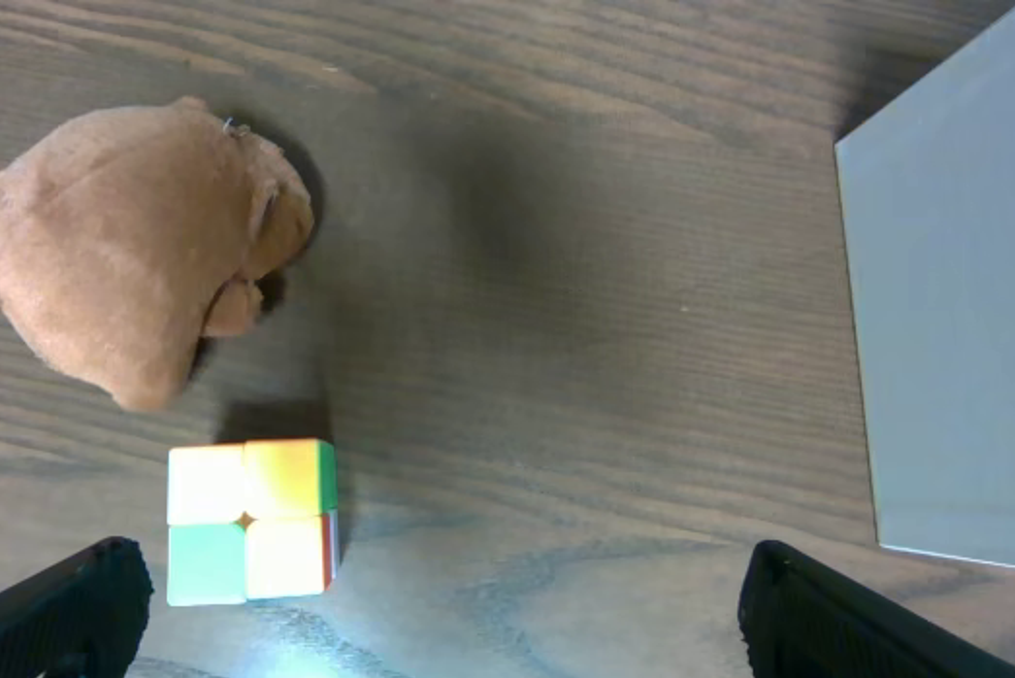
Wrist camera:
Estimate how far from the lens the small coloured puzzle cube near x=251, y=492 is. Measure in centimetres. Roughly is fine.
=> 20
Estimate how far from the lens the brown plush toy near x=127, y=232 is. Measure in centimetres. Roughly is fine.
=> 19
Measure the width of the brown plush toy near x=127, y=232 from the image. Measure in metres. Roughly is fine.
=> 0.10
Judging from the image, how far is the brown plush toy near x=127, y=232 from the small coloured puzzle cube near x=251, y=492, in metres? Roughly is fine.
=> 0.09
